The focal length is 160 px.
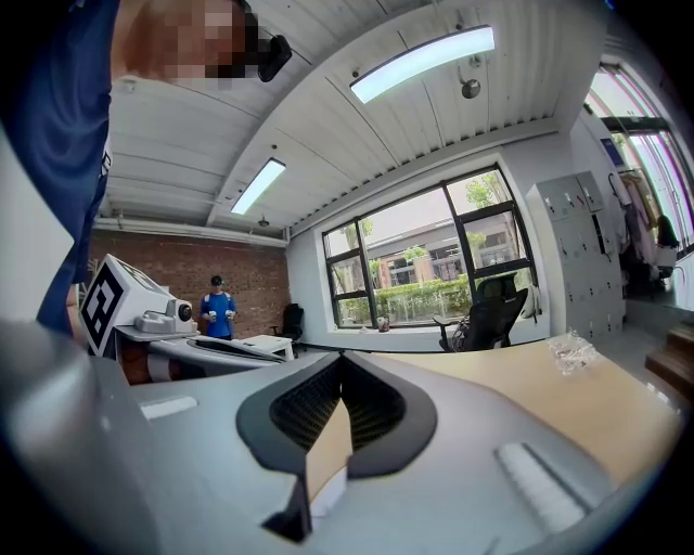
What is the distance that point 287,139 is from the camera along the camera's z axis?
56.41 inches

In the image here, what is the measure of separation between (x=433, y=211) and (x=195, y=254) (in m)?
4.075

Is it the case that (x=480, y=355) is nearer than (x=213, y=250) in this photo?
Yes

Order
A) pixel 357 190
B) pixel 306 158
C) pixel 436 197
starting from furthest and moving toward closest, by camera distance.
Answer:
pixel 357 190, pixel 436 197, pixel 306 158

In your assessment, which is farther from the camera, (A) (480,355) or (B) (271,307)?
(B) (271,307)

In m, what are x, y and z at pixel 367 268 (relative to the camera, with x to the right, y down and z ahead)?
(0.422, -0.054, 2.874)

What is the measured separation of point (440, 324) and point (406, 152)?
2.166 metres

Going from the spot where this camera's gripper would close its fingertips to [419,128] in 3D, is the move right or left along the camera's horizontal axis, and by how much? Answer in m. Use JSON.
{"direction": "right", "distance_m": 0.900}

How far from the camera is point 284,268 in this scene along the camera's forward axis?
3796 millimetres

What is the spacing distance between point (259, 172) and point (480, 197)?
2840 mm

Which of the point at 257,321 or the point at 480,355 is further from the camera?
the point at 257,321

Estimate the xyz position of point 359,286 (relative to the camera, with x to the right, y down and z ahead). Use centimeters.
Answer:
(30.2, 28.9, 302.9)

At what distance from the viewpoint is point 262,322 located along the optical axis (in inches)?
122.19

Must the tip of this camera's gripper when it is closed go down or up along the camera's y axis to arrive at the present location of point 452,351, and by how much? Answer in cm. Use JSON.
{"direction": "down", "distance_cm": 63.9}

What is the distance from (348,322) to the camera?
125.06 inches

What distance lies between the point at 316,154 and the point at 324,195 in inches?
36.83

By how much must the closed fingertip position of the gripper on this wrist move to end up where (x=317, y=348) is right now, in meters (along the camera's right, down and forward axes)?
(-0.547, 1.589, 3.140)

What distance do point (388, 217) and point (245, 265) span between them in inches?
115.76

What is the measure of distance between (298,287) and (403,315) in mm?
2292

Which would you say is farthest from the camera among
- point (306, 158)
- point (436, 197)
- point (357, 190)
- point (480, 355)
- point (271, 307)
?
point (271, 307)

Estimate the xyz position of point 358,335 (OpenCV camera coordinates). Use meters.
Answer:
(0.256, 1.096, 2.661)

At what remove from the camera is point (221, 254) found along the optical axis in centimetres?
271.9

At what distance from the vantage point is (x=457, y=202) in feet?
6.555

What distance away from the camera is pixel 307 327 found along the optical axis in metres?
3.424

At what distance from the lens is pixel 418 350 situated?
6.783 ft

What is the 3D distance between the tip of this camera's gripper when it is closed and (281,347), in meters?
1.495

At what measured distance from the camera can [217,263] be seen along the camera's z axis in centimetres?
263.3
